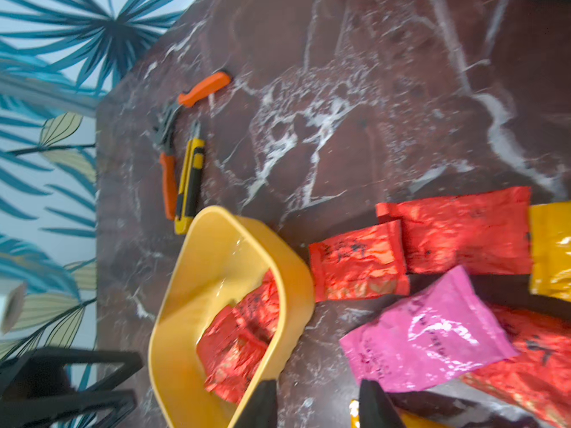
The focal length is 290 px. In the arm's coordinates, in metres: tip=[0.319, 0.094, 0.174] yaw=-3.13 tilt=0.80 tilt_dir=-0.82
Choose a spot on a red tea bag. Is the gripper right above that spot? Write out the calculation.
Red tea bag: pixel (358, 260)
Spot straight below the gripper: (418, 328)
Offset right in the picture ≈ -0.056 m
Offset up in the picture ≈ 0.042 m
Picture right, in the arm's axes = (cos(yaw), sin(yaw)) = (cos(-3.13), sin(-3.13)) = (-1.000, -0.012)
Picture up, in the arm's axes = (-sin(yaw), cos(yaw)) = (0.012, -1.000)
Move = offset right * picture right + offset up * picture up = -0.056 * (-1.000, -0.012) + 0.042 * (0.012, -1.000) = (0.057, -0.041) m
Target = tip + move = (0.319, 0.094) + (0.057, -0.041) = (0.376, 0.053) m
Distance to move = sqrt(0.057^2 + (-0.041)^2) = 0.070 m
Lined up (within 0.02 m)? 0.070 >= 0.02, so no
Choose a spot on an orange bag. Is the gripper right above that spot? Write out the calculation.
Orange bag: pixel (566, 377)
Spot straight below the gripper: (418, 328)
Offset right in the picture ≈ 0.076 m
Offset up in the picture ≈ -0.019 m
Picture right, in the arm's axes = (cos(yaw), sin(yaw)) = (cos(-3.13), sin(-3.13)) = (-1.000, -0.012)
Picture up, in the arm's axes = (-sin(yaw), cos(yaw)) = (0.012, -1.000)
Move = offset right * picture right + offset up * picture up = 0.076 * (-1.000, -0.012) + (-0.019) * (0.012, -1.000) = (-0.076, 0.018) m
Target = tip + move = (0.319, 0.094) + (-0.076, 0.018) = (0.243, 0.112) m
Distance to move = sqrt((-0.076)^2 + 0.018^2) = 0.078 m
Lined up (within 0.02 m)? 0.078 >= 0.02, so no
